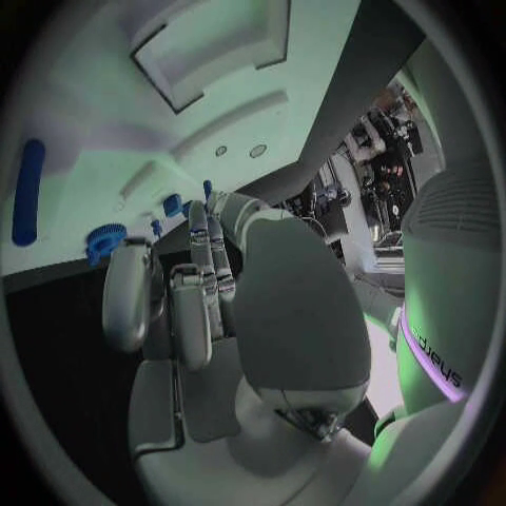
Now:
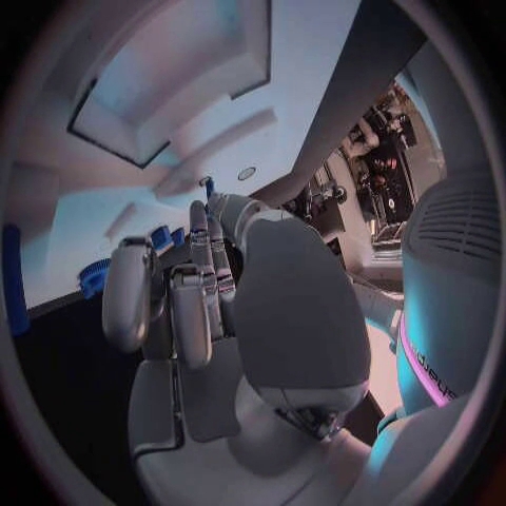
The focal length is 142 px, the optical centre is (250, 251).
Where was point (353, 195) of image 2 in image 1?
[357, 199]
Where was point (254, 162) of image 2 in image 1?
[266, 140]
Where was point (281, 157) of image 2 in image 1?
[290, 142]
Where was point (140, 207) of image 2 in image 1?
[159, 166]
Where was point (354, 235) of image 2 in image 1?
[357, 239]
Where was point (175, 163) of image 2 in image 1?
[198, 126]
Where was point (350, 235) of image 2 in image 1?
[353, 239]
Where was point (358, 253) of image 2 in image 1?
[360, 258]
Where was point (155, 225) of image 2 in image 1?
[170, 191]
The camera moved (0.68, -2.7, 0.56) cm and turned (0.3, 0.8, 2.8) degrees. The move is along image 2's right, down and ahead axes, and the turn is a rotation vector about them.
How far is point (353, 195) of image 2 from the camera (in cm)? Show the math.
Match in image 1: (357, 199)
Lens distortion: too large to triangulate
Depth ≈ 239.4 cm
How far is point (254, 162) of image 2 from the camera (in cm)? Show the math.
Match in image 1: (266, 140)
Lens distortion: too large to triangulate
Depth ≈ 14.7 cm
